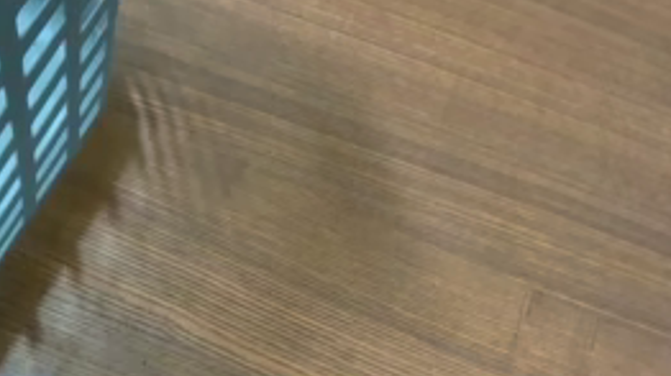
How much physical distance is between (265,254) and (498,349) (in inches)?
4.99

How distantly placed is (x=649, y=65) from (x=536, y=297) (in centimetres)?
17.9

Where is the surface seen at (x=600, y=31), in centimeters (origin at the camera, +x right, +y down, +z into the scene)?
(16.3, -9.7, 52.8)

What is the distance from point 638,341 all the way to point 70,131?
305mm

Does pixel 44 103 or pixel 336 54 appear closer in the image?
pixel 44 103

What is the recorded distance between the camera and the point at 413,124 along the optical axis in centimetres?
47.4

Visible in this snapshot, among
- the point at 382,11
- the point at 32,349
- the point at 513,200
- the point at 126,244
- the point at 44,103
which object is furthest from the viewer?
the point at 382,11

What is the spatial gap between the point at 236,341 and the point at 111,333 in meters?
0.06

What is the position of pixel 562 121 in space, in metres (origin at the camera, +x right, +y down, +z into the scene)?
(0.130, -0.039, 0.493)

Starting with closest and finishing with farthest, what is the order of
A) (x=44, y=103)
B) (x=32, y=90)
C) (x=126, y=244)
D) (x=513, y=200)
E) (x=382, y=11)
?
(x=32, y=90) → (x=44, y=103) → (x=126, y=244) → (x=513, y=200) → (x=382, y=11)

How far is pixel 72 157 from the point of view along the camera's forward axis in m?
0.39

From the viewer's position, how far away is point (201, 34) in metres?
0.47

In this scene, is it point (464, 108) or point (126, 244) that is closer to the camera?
point (126, 244)

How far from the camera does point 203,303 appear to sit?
0.41m

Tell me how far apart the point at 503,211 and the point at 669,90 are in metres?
0.14

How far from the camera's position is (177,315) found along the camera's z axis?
15.75 inches

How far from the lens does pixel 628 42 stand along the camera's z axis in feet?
1.73

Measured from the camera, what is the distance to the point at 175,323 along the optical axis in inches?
15.68

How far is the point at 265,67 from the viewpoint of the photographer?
0.47 metres

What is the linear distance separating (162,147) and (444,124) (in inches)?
6.26

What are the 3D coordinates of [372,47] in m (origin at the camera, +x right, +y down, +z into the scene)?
(0.021, -0.083, 0.490)

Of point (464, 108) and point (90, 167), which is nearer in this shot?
point (90, 167)

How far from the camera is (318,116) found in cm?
46.3
